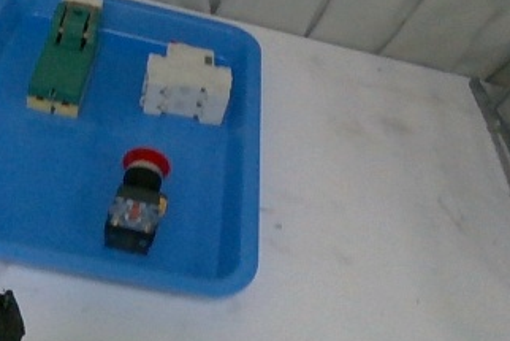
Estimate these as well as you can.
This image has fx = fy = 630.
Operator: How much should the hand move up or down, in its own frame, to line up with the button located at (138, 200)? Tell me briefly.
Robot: It's 7.1 inches down in the gripper's frame.
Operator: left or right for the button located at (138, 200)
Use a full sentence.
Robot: To bring the tool in line with the button located at (138, 200), nudge it left.
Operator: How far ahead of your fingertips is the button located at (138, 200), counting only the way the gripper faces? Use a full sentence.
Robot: Along the tool axis, the button located at (138, 200) sits beyond the tool tip by 12.1 inches.
